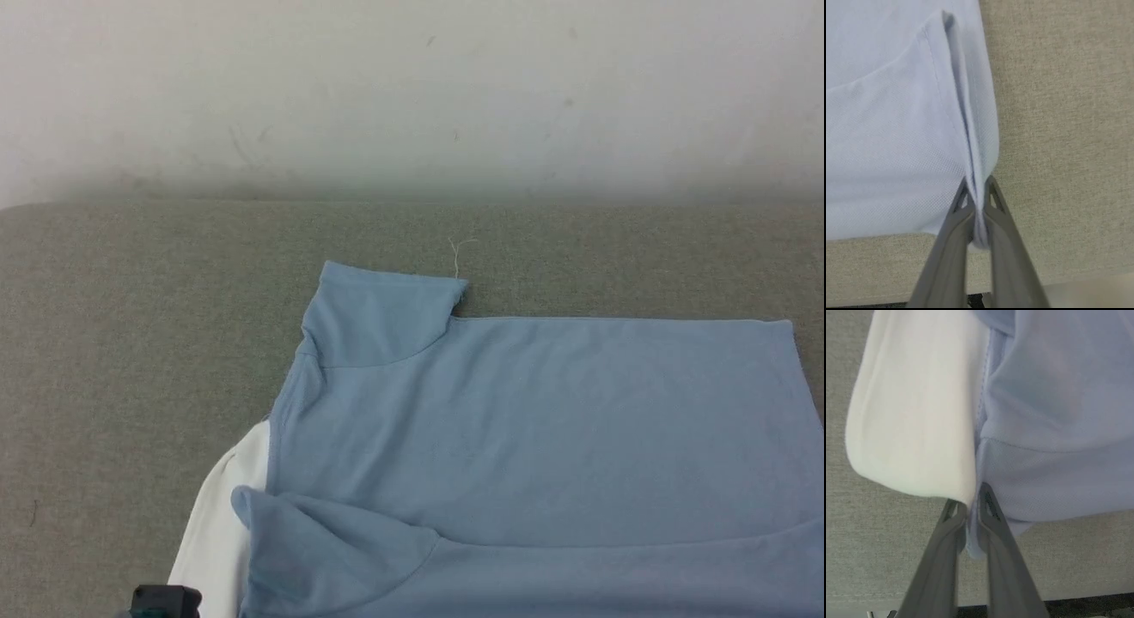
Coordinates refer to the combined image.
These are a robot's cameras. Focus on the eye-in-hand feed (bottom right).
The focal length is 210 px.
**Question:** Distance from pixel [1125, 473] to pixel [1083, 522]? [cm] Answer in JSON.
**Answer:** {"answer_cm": 4.1}

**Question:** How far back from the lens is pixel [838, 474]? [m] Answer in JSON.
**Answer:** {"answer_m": 0.114}

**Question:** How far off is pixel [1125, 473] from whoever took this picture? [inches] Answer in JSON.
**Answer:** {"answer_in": 5.2}

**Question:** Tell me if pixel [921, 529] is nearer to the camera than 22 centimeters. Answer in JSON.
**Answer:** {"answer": true}

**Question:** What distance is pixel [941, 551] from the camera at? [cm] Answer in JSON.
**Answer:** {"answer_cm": 6.4}

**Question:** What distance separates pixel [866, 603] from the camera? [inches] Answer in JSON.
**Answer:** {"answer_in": 5.1}

